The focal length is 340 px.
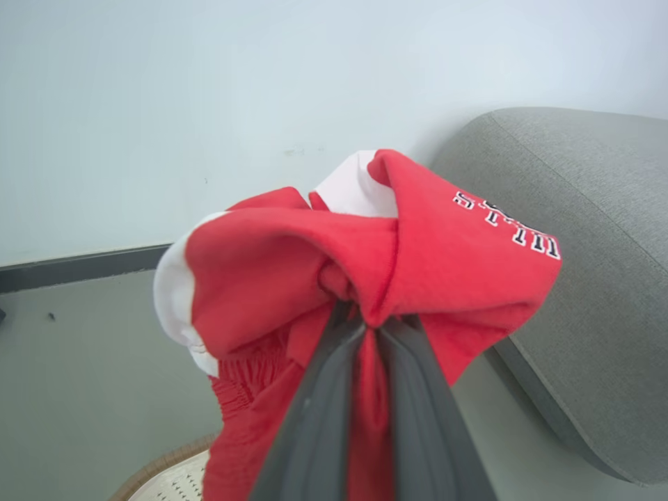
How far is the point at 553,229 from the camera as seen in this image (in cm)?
41.0

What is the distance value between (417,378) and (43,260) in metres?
0.633

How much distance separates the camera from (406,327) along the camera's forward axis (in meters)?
0.084

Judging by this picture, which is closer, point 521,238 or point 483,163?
point 521,238

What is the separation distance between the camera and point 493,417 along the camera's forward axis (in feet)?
1.681

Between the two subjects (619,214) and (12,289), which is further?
(12,289)

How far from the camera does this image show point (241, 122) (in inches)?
18.81

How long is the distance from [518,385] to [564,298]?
9.43 inches

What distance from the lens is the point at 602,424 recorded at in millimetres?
368

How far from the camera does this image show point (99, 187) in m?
0.475

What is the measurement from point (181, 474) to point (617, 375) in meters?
0.476

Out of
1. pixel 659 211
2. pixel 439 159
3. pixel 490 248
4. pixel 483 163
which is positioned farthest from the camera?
pixel 439 159

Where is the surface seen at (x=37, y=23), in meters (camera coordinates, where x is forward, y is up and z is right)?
(0.335, 0.215, -0.280)

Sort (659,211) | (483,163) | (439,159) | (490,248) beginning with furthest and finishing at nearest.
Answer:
(439,159) > (483,163) > (659,211) > (490,248)

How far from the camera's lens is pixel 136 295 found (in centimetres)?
56.4

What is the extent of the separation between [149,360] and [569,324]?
0.580 metres

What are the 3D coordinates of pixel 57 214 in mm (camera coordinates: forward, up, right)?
(479, 48, -368)

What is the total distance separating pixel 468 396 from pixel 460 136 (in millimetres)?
440

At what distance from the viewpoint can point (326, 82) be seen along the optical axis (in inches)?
18.73

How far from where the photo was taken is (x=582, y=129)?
478 millimetres

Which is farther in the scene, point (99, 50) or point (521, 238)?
point (99, 50)

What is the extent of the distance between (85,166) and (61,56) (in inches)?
5.15

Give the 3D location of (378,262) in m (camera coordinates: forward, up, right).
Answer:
(0.092, -0.003, 0.013)
